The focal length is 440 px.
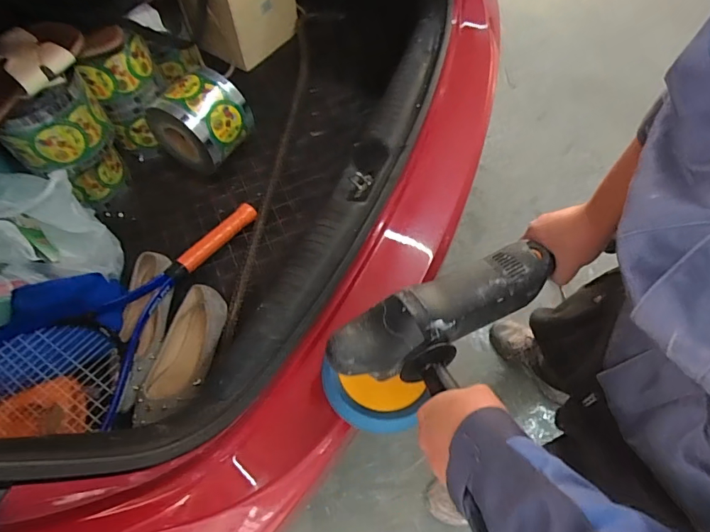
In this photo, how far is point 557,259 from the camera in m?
0.52

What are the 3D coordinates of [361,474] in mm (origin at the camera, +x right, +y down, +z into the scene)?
(14, 497, 1053)

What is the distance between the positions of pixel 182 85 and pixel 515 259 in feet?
2.27

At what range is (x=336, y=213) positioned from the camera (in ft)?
2.16

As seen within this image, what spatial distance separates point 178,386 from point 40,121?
1.543ft

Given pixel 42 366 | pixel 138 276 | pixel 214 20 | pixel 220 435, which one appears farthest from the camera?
pixel 214 20

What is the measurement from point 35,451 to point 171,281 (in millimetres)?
390

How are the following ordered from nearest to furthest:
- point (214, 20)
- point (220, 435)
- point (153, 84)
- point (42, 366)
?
point (220, 435) < point (42, 366) < point (153, 84) < point (214, 20)

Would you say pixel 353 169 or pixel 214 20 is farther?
pixel 214 20

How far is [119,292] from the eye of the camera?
0.72 metres

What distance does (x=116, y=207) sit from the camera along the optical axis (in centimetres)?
89.8

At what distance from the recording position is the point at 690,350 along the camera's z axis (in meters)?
0.19

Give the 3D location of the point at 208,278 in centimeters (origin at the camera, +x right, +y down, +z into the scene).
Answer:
(-25.7, 2.2, 77.8)

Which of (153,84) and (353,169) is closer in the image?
(353,169)

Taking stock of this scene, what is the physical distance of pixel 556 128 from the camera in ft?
5.19

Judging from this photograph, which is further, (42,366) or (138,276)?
(138,276)

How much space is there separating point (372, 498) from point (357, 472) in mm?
64

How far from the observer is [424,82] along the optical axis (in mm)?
780

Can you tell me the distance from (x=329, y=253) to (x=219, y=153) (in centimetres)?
39.9

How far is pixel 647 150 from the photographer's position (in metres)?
0.26

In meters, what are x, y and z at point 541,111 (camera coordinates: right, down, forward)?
(0.671, -0.556, 1.595)

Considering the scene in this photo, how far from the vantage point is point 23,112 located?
0.67 meters

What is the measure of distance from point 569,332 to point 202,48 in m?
1.02
